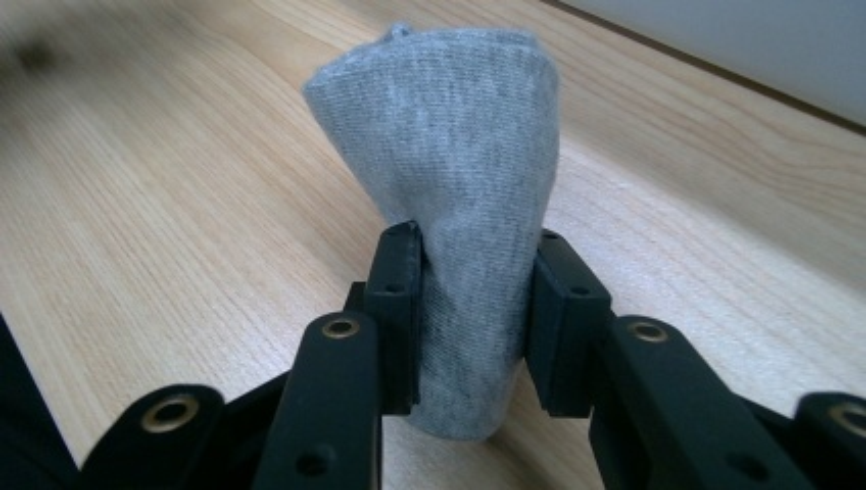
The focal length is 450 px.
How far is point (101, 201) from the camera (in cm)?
16.4
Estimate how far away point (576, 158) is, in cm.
13.3
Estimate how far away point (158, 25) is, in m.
0.205
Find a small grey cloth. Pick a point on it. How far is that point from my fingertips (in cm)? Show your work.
Where the fingertips would meet: pixel (467, 270), depth ~ 11.2 cm
Small grey cloth: pixel (431, 103), depth ~ 7.8 cm
Forward = object depth - fingertip depth = 7.8 - 11.2 = -3.4 cm
Right of the fingertips ~ -0.9 cm
Down from the fingertips ~ -3.1 cm
Straight-line distance = sqrt(forward**2 + right**2 + down**2) = sqrt((-3.4)**2 + (-0.9)**2 + (-3.1)**2) = 4.7 cm
